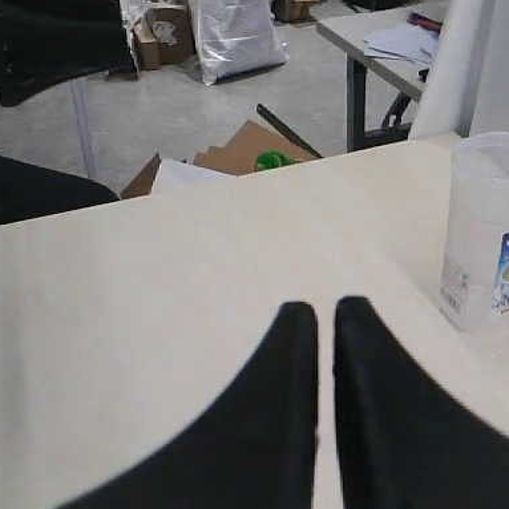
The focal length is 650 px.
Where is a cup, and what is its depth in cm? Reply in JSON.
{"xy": [503, 170], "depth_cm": 57.3}
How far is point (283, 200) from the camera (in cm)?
79.4
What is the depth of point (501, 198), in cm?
52.5
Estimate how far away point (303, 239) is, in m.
0.73
